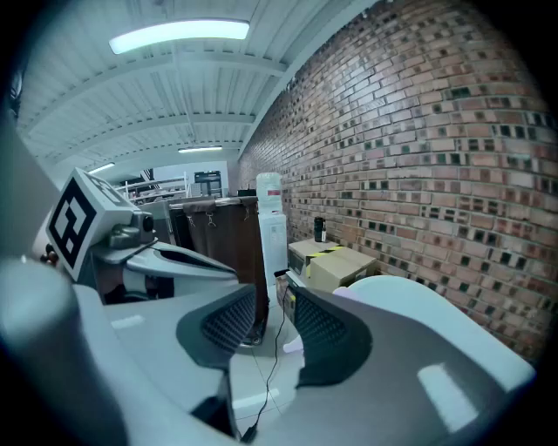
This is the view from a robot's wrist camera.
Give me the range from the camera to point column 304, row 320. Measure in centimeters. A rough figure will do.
8 cm.
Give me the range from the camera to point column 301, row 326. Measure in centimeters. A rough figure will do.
9 cm.
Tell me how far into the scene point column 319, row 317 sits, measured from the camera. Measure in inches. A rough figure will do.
3 in.
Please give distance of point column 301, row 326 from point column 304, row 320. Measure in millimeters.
11 mm.
